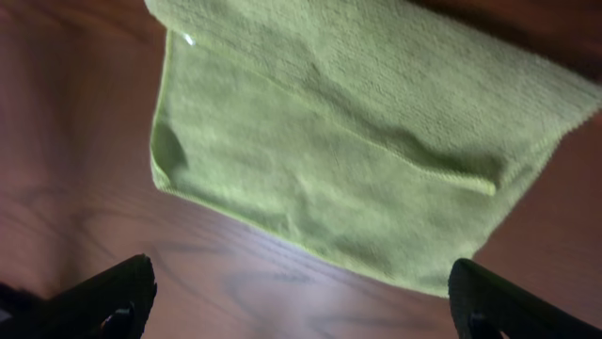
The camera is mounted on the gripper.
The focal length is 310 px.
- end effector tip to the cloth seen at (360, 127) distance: 6.2 inches.
